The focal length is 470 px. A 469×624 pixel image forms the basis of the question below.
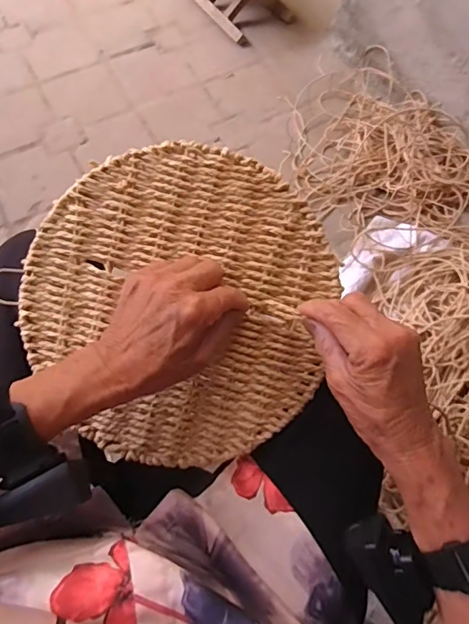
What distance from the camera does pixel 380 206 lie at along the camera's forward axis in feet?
3.71

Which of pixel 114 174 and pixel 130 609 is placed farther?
pixel 114 174

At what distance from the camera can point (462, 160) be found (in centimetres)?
110.6

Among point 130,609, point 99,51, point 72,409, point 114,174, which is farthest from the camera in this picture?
point 99,51

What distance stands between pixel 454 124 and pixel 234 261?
3.094 feet

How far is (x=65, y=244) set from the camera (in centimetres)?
40.9

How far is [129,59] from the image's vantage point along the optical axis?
128.4 centimetres

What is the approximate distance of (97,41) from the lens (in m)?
1.30

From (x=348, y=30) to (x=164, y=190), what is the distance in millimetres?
1173

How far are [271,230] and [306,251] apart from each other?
0.125 ft

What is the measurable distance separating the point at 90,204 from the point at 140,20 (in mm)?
1233

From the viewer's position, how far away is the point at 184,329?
348 millimetres

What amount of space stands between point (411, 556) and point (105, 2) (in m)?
1.62

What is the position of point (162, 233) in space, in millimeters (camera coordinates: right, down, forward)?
(-65, -71, 411)

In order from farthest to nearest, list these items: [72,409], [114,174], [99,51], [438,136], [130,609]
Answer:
[99,51], [438,136], [114,174], [72,409], [130,609]

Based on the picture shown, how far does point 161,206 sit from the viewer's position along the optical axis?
16.09 inches

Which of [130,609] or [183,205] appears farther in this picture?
[183,205]

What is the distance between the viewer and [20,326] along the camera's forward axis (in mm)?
414

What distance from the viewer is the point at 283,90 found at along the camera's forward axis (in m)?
1.25

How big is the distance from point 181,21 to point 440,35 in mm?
760

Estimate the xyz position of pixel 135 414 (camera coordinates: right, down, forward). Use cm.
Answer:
(-8.9, 8.9, 42.9)

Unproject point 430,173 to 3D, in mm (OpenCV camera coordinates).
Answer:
(488, -348, 1135)
